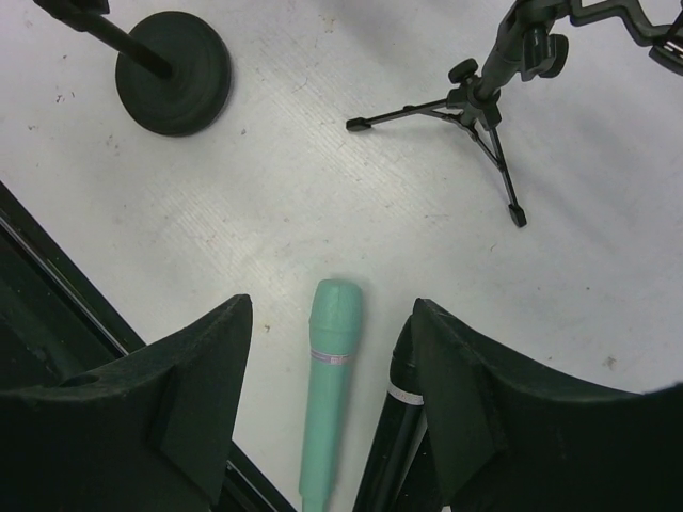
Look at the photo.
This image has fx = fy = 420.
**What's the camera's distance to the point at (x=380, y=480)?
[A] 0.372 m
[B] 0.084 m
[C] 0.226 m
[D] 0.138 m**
A

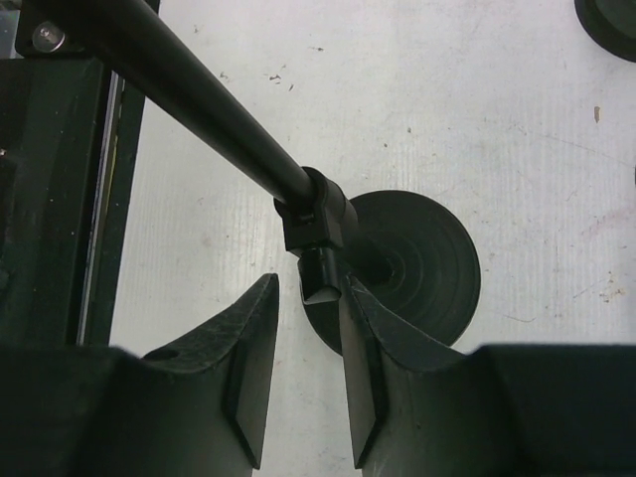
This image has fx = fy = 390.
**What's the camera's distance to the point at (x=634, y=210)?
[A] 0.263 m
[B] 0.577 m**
A

